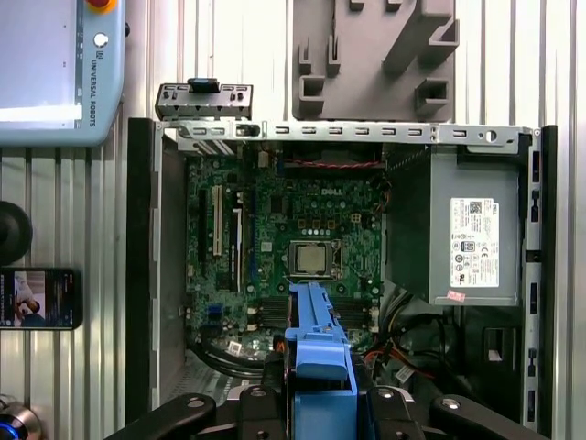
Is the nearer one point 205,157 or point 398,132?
point 398,132

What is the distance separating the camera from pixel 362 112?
18.26 inches

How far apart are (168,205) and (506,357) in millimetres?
353

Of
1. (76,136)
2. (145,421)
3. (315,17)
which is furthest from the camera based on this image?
(315,17)

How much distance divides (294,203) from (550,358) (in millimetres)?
298

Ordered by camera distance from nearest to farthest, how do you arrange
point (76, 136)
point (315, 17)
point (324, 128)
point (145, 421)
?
point (145, 421) → point (324, 128) → point (76, 136) → point (315, 17)

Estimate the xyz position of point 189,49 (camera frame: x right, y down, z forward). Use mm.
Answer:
(-134, -228, 468)

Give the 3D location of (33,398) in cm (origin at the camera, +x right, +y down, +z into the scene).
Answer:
(-34.2, 22.9, 47.2)

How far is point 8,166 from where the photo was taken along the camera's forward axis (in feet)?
1.55

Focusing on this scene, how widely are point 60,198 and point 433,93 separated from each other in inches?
19.58

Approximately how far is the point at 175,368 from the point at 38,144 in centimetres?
32.0

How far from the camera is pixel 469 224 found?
31.4 centimetres

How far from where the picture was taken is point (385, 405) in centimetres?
10.3

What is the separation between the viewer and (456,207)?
0.31m

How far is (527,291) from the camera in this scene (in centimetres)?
30.3

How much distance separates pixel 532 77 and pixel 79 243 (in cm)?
63.5

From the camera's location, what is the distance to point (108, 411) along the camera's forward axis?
47.6 cm

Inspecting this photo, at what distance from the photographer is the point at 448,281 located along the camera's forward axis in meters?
0.31

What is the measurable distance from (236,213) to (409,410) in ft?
1.00

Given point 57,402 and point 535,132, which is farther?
point 57,402

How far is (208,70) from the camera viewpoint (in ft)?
1.53

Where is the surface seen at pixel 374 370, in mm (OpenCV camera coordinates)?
(99, 177, 437)

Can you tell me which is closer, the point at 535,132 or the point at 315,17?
the point at 535,132
